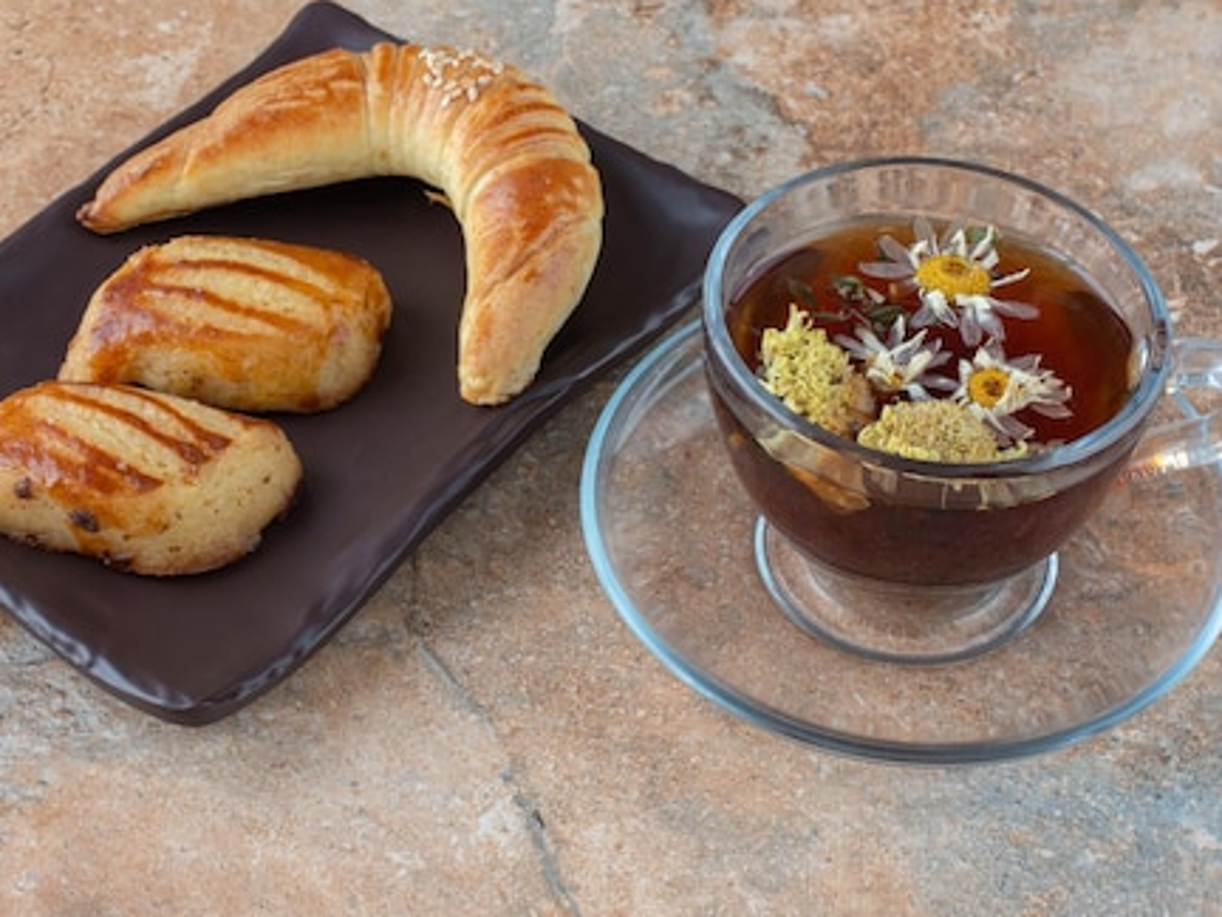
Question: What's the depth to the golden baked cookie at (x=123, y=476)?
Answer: The camera is 62.8 centimetres from the golden baked cookie at (x=123, y=476).

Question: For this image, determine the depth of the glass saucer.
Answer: Around 60.9 centimetres.

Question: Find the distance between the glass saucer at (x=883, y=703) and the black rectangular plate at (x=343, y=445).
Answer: Close to 13.7 centimetres.

